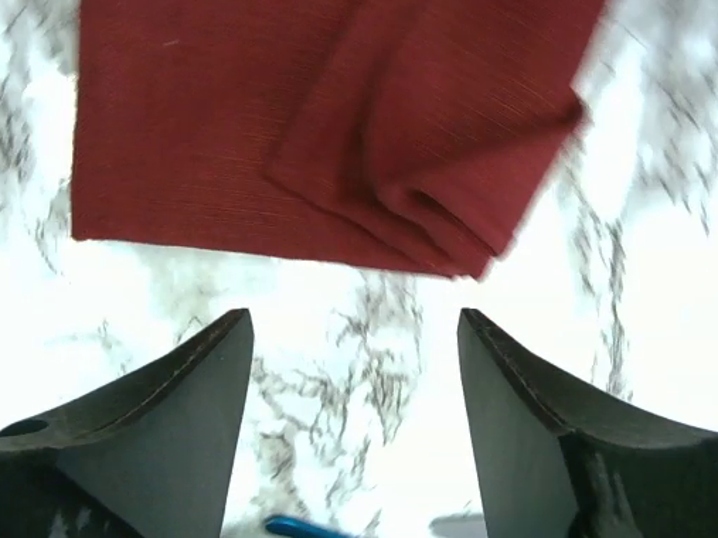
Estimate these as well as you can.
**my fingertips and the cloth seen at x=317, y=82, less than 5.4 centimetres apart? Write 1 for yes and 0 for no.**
0

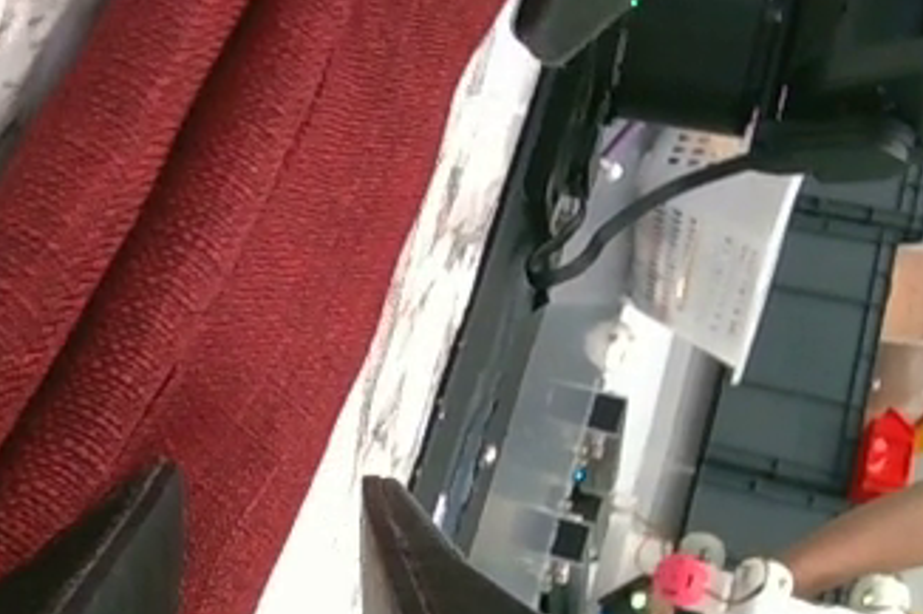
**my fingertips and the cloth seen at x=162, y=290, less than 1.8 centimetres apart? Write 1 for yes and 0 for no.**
0

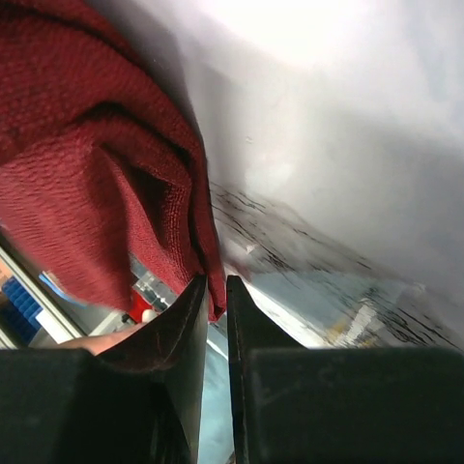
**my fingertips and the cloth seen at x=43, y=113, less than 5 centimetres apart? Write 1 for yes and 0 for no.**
0

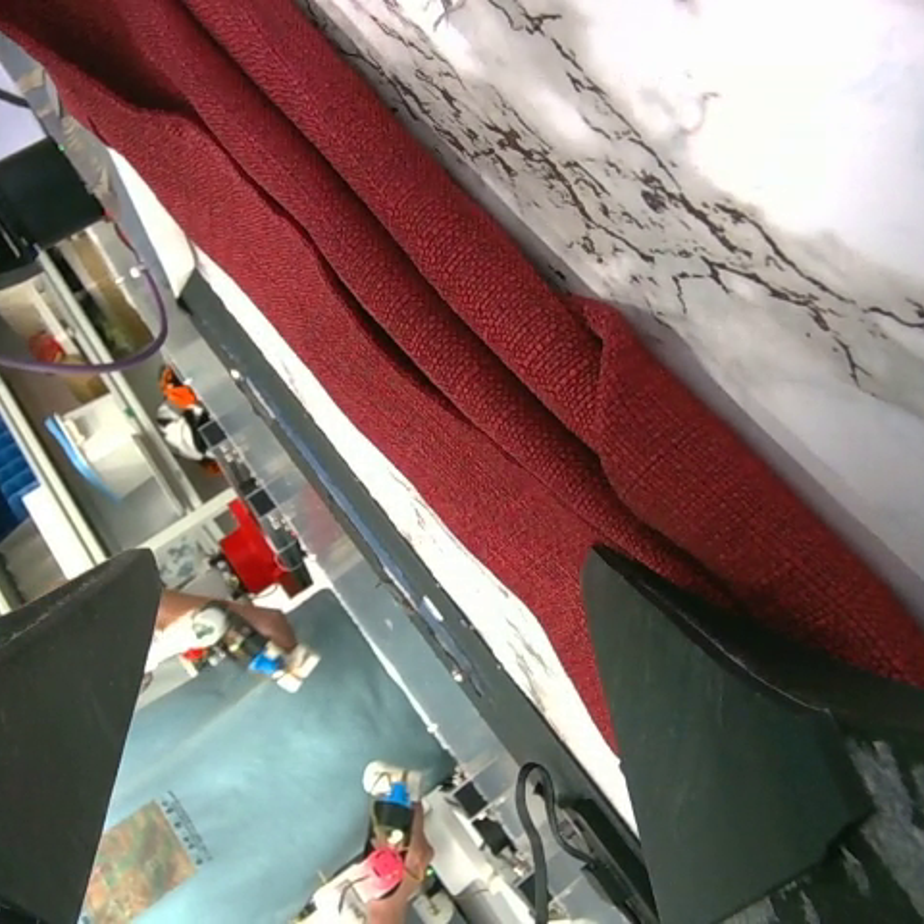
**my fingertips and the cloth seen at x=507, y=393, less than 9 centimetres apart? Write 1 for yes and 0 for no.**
1

